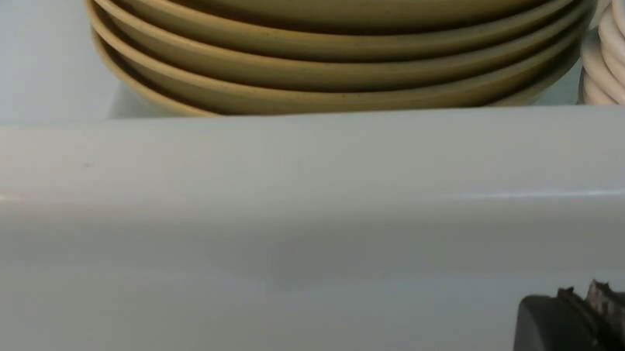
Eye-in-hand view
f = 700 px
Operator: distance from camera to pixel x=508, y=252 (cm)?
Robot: Looks like 13.0 cm.
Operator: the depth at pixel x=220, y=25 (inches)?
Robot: Roughly 9.1 in.
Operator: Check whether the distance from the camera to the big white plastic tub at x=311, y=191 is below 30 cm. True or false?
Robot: True
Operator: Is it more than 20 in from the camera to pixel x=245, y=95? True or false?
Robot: False
